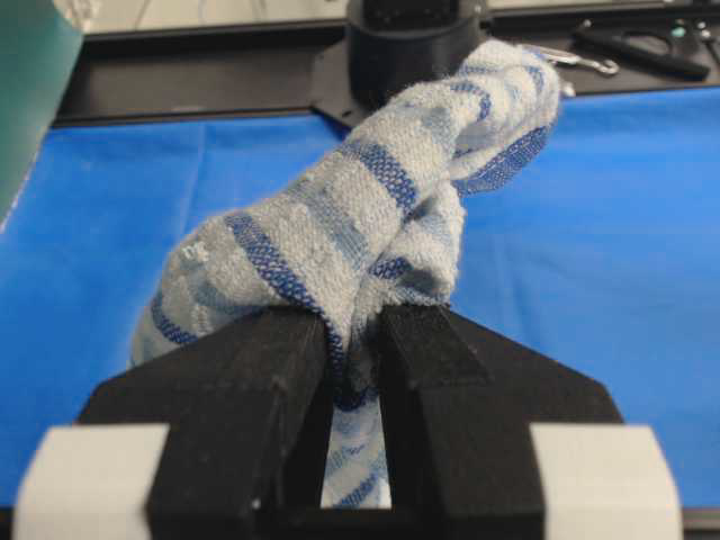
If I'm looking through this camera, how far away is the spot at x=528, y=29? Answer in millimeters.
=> About 837 millimeters from the camera.
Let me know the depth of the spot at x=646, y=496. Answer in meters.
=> About 0.086 meters.
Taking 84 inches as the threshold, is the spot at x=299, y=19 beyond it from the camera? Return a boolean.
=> false
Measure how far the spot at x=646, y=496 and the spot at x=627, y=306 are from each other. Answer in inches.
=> Estimated: 18.1 inches.
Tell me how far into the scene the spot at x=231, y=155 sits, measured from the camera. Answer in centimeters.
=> I'd estimate 69.4 centimeters.
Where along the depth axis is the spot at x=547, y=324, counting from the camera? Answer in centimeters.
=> 12.1 centimeters.
